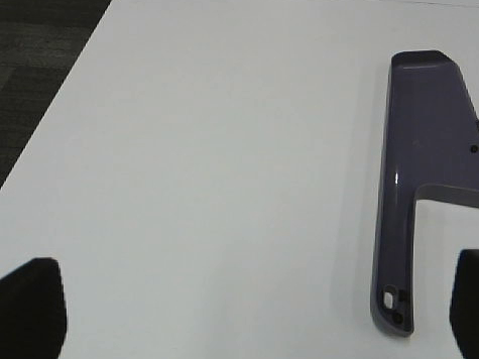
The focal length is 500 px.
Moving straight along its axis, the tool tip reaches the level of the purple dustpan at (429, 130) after 39.3 centimetres.
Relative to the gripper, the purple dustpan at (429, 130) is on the right.
